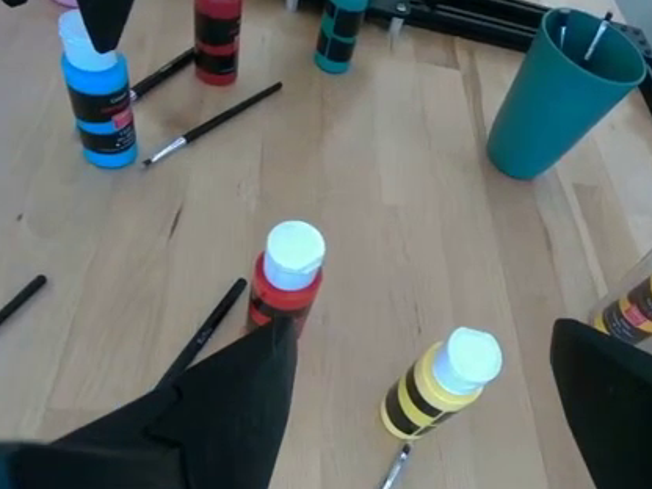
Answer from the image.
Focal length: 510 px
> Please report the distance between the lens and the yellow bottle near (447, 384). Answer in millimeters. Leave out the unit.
230
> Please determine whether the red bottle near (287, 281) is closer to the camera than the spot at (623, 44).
yes
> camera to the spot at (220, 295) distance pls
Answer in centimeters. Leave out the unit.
32.5
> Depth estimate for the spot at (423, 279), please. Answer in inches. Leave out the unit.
14.2
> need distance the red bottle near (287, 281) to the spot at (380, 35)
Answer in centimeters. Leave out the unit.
36.5
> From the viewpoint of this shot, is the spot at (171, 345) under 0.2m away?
no
